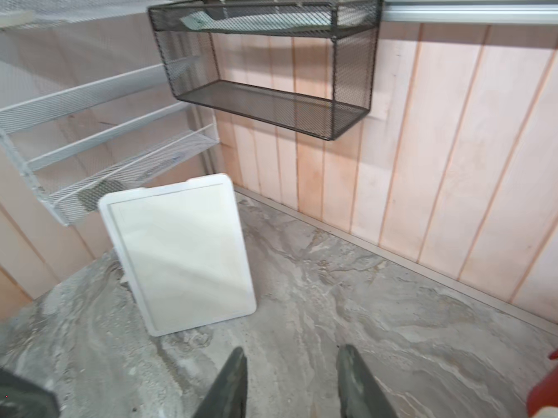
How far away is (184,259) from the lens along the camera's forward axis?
1.341ft

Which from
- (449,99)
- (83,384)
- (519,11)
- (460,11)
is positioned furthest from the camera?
(83,384)

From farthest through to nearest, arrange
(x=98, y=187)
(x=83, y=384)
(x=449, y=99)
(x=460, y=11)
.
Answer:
(x=98, y=187) > (x=83, y=384) > (x=449, y=99) > (x=460, y=11)

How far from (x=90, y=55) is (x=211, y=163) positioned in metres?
0.323

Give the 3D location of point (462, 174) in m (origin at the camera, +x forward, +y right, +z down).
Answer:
(0.416, 0.287, -0.051)

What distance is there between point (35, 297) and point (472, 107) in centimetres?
81.2

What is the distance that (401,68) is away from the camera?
1.281ft

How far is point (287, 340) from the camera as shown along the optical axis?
42.5 centimetres

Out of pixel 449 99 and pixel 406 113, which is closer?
pixel 449 99

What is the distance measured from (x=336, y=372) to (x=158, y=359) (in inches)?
10.19

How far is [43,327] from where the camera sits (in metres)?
0.493

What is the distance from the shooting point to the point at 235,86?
524 millimetres

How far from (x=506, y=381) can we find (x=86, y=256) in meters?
0.755

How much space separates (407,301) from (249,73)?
0.487 metres

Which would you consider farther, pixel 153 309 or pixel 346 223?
pixel 346 223

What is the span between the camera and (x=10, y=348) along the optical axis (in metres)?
0.472

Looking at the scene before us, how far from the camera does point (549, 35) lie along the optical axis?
292 mm

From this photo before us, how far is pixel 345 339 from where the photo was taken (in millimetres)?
417

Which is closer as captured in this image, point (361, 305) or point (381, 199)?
point (361, 305)

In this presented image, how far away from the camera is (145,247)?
394 millimetres

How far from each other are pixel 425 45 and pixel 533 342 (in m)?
0.418

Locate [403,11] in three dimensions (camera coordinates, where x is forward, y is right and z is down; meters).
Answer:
(0.323, 0.151, -0.223)

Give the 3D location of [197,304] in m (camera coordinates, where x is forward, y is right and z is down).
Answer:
(0.440, -0.123, 0.135)
